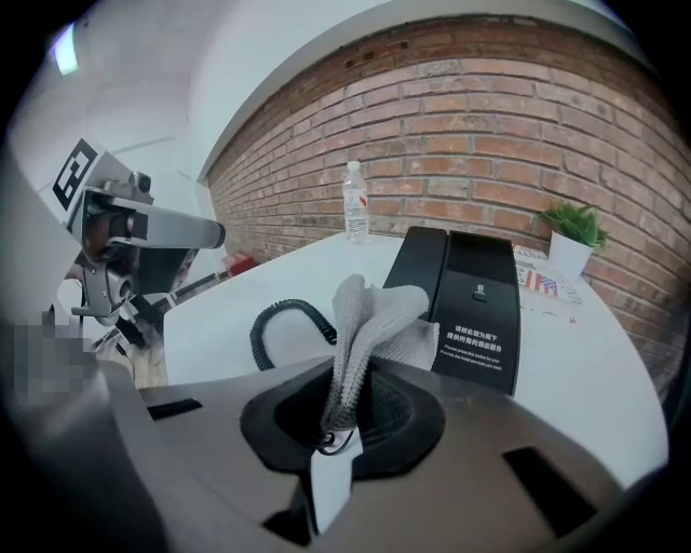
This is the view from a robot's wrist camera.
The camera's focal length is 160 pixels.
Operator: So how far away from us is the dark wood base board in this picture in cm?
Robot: no dark wood base board visible
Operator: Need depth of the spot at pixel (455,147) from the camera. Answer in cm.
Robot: 30.7
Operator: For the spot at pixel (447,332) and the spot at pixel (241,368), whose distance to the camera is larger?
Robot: spot at pixel (241,368)
